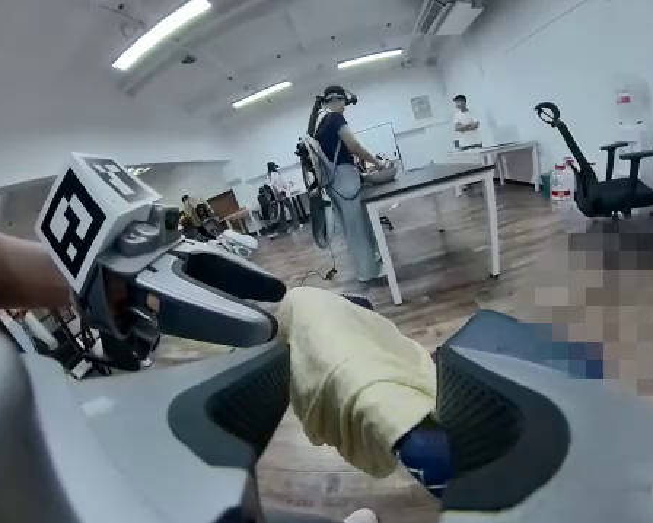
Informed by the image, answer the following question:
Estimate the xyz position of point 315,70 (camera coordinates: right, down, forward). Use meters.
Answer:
(-0.362, -3.905, 3.637)

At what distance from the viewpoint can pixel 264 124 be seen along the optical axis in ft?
14.879

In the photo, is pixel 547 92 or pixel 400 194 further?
pixel 547 92

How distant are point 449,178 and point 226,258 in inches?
46.44

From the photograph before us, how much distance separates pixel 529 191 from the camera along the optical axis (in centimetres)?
218.7

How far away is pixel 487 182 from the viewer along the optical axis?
97.8cm

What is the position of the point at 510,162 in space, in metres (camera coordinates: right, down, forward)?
(2.878, -1.543, 2.531)

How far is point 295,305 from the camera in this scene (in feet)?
0.668

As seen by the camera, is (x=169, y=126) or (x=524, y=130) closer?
(x=524, y=130)

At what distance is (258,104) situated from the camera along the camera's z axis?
4.334 m

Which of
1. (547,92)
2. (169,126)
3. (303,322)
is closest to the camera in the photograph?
(303,322)

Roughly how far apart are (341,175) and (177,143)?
390.2 cm

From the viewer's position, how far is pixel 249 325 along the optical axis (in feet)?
0.486

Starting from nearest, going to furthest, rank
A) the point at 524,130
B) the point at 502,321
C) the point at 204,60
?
1. the point at 502,321
2. the point at 524,130
3. the point at 204,60

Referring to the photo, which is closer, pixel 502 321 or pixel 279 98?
pixel 502 321

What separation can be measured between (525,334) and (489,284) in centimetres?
92.9

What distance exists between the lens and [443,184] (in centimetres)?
102.3

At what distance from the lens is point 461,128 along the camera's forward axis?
9.230 feet

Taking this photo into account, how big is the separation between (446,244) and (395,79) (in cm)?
424.9

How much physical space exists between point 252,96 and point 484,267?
4413 millimetres

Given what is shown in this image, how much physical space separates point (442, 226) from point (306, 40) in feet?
12.403

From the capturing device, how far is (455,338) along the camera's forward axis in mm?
521

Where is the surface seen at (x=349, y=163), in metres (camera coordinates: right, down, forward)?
(0.148, -0.692, 1.465)
